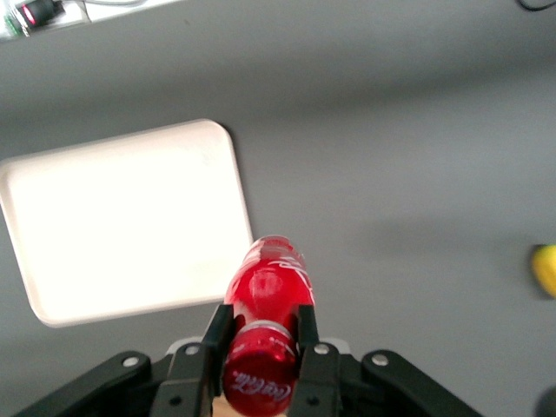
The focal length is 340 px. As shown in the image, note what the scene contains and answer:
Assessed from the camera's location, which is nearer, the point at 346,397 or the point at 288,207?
the point at 346,397

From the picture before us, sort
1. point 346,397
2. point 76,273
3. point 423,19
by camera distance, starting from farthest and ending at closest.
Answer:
1. point 76,273
2. point 423,19
3. point 346,397

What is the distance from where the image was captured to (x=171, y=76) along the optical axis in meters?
0.490

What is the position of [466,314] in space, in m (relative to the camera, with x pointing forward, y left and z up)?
(0.511, -0.285, -0.162)

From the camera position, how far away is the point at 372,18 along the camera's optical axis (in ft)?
1.539

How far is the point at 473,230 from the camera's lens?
1.629 feet

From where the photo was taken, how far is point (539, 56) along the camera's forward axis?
0.465 metres

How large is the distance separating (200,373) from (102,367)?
3.0 centimetres

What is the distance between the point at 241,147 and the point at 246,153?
0.039 feet

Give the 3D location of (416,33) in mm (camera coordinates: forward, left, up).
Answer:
(469, -190, 248)

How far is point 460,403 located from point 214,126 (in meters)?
0.468

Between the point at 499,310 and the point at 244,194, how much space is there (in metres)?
0.430

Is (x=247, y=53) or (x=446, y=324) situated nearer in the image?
(x=247, y=53)

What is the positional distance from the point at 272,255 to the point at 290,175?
0.319 m

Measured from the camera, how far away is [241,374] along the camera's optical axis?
0.112 meters

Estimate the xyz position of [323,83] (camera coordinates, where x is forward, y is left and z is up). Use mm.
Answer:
(482, -60, 181)

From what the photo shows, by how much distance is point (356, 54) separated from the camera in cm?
47.5

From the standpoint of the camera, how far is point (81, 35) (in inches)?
19.24

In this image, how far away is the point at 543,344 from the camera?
51.2 cm

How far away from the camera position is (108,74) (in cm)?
49.3

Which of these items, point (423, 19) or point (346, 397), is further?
point (423, 19)

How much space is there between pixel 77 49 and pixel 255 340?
1.816 feet

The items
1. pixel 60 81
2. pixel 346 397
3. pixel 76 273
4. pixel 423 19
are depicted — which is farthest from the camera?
pixel 76 273
